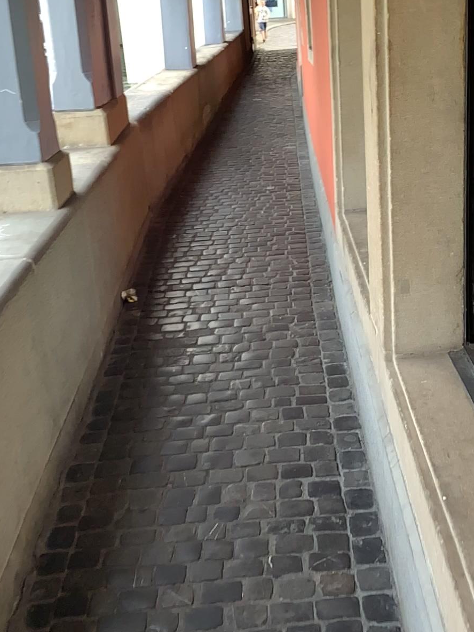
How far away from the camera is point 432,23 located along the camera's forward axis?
1927 mm

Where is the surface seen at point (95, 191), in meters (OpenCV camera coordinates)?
(-0.68, -0.60, 4.11)

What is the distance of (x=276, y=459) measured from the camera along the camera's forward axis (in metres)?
2.80

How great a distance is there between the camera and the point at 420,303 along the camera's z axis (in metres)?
2.18

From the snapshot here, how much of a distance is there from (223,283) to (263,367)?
3.31ft

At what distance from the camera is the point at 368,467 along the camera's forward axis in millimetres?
2486

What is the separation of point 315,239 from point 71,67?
1657 millimetres

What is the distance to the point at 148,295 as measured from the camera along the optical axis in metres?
4.37

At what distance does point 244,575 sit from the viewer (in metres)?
2.28

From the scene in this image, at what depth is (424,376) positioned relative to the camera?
2.11m

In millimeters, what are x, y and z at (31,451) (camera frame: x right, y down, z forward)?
(-589, 388, 2536)

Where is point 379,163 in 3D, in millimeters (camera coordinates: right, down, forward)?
(353, -376, 2073)

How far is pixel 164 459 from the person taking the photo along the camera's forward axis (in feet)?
9.41

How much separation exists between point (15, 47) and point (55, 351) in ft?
3.76

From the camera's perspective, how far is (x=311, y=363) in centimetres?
345

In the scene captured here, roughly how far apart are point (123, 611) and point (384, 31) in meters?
1.55
